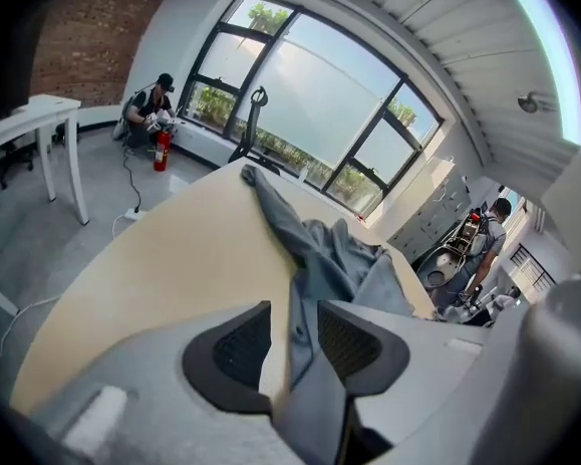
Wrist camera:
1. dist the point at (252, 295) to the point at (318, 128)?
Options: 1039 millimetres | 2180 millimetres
2180 millimetres
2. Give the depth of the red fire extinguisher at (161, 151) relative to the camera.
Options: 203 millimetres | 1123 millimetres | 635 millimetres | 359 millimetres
1123 millimetres
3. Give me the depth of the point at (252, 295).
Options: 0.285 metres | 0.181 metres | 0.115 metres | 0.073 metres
0.181 metres
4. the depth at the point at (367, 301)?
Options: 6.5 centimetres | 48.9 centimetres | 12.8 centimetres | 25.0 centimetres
25.0 centimetres
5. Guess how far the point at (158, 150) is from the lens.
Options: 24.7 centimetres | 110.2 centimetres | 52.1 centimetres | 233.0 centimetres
110.2 centimetres
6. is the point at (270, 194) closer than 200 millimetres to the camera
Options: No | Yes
No
